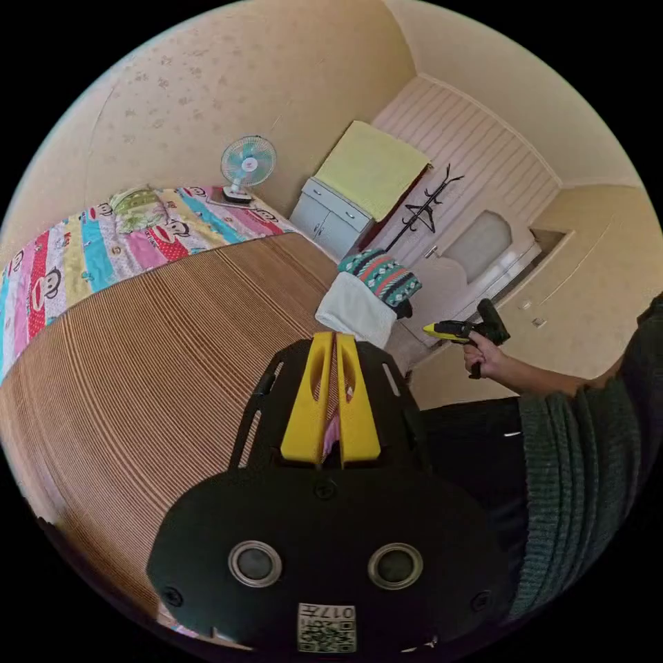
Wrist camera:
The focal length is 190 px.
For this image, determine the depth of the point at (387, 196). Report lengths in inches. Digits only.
63.2
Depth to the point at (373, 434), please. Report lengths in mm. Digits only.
68
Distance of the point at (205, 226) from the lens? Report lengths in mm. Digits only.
724
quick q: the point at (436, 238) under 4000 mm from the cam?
yes
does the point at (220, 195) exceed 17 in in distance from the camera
yes
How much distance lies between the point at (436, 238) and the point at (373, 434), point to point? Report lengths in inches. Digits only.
96.8
